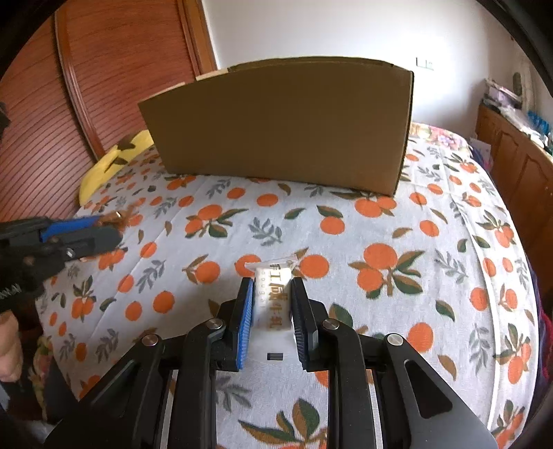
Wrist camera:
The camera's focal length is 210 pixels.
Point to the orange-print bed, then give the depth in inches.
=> (397, 242), 5.8 inches
